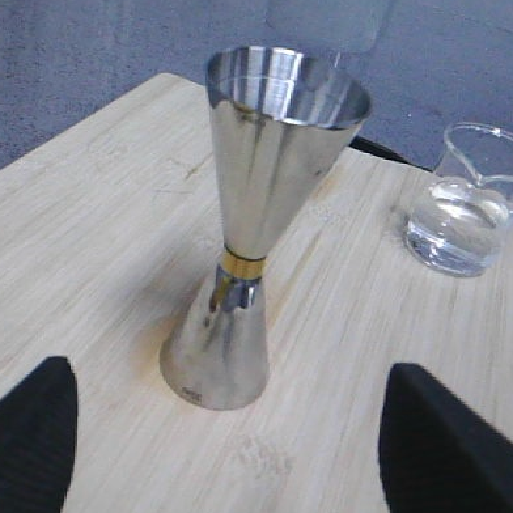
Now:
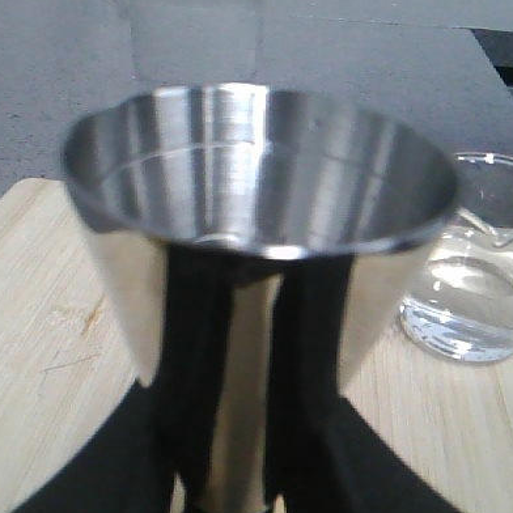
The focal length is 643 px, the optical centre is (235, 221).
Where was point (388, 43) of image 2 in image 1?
[495, 47]
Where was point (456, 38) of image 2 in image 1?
out of view
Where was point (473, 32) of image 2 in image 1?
out of view
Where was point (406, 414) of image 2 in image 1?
[384, 283]
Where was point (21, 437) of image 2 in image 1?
[137, 220]
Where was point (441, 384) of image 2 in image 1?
[416, 276]
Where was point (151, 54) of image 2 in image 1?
[284, 4]
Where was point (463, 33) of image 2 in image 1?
out of view
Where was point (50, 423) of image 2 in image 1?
[155, 218]
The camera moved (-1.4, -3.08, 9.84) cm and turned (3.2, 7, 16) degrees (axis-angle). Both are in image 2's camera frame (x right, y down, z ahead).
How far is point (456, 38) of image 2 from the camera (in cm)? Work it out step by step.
In image 1: out of view, so can't triangulate
Depth ~ 66.4 cm
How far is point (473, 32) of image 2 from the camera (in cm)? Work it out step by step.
In image 1: out of view, so can't triangulate
Depth ~ 70.6 cm
